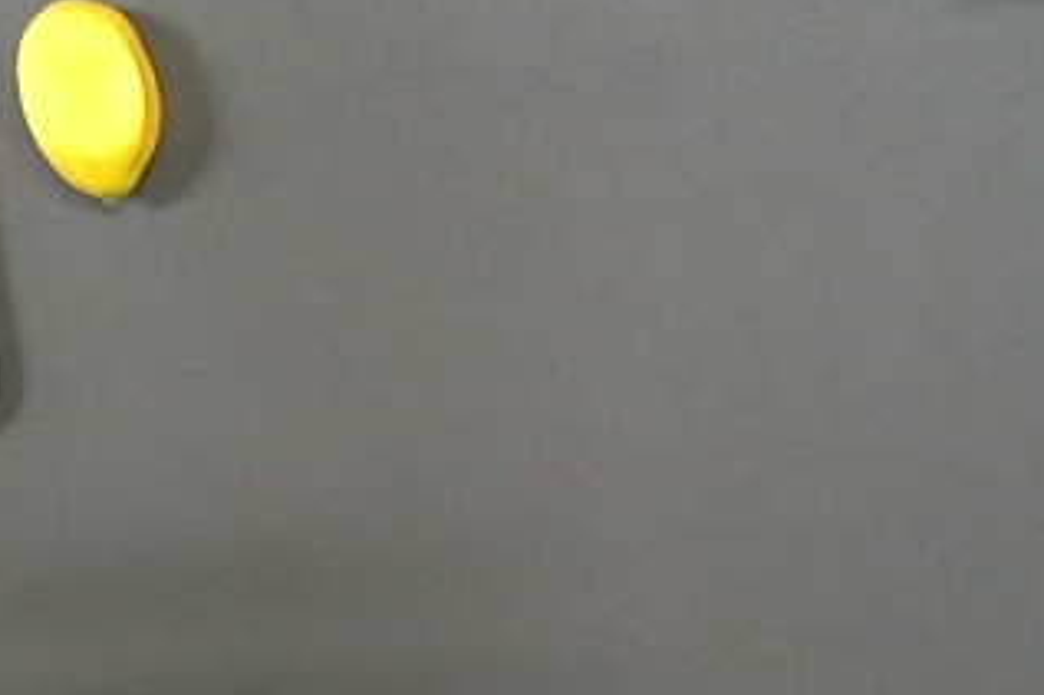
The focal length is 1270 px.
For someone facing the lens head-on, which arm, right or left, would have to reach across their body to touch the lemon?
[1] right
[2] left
2

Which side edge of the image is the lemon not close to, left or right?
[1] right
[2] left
1

